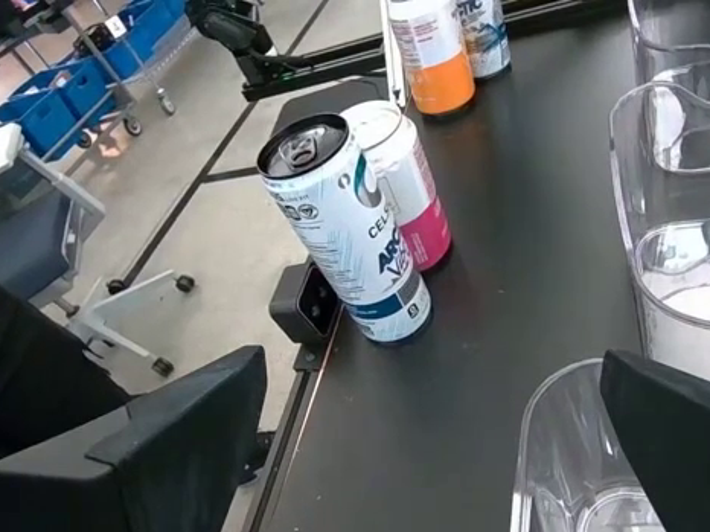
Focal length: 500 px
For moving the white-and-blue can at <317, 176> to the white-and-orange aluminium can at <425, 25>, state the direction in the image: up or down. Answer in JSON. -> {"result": "up"}
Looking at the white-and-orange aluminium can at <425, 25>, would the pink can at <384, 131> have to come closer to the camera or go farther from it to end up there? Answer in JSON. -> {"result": "farther"}
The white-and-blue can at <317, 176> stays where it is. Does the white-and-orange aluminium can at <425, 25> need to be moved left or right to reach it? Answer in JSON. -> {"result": "left"}
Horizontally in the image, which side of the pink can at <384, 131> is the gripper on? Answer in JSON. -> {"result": "right"}
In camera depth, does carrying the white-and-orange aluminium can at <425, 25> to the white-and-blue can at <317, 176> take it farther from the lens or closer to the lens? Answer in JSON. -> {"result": "closer"}
